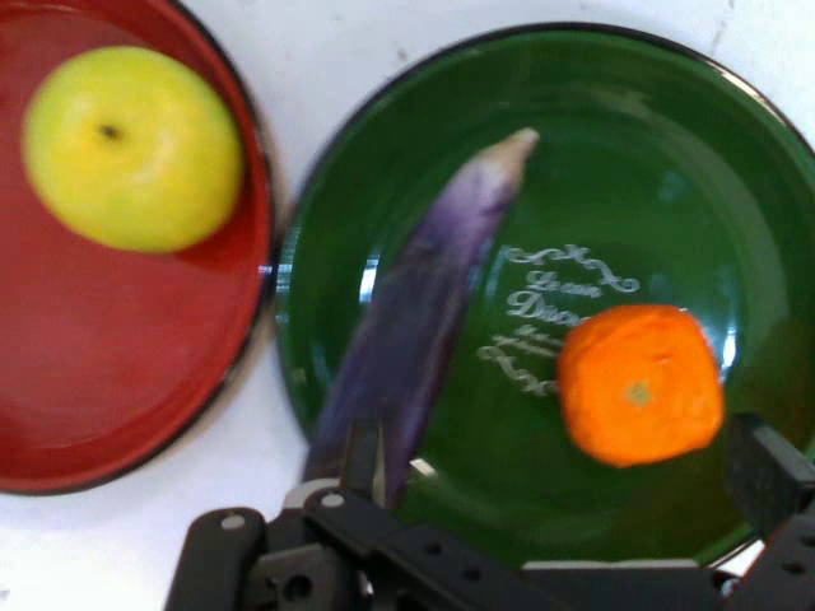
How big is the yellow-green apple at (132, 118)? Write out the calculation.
Real size ≈ 8.3 cm
Opposite edges: (132, 46), (132, 250)
Size in the image = 250 − 46 = 204 px
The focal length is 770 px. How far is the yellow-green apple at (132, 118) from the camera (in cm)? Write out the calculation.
Depth = focal length × real size / size in the image = 770 × 8.3 / 204 = 31.3 cm
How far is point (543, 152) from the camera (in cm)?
33.1
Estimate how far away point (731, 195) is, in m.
0.311
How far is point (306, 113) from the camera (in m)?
0.359
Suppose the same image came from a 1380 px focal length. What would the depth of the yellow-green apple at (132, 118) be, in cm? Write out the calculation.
Depth = focal length × real size / size in the image = 1380 × 8.3 / 204 = 56.1 cm
